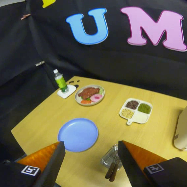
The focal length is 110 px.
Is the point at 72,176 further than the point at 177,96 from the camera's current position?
No

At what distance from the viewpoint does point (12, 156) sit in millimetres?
844

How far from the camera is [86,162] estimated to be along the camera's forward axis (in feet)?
1.166

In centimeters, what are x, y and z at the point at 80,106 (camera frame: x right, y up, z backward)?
(-7.7, -9.2, -64.7)

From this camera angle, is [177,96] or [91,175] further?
[177,96]

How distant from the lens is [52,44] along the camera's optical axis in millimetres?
850

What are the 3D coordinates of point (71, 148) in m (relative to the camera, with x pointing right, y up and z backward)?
(-0.098, -0.277, -0.414)

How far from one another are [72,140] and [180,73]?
72.1 centimetres

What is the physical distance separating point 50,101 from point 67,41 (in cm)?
55.0

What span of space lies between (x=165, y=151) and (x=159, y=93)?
1.498 feet

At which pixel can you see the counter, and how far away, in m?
(89,180), 0.281 m

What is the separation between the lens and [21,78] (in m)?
0.893

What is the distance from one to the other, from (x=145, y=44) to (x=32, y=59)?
993 millimetres

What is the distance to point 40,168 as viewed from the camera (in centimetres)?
6.6

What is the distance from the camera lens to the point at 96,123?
0.526m

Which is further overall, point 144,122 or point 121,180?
point 144,122

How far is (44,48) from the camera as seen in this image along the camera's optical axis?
3.027 ft

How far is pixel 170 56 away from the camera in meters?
0.448
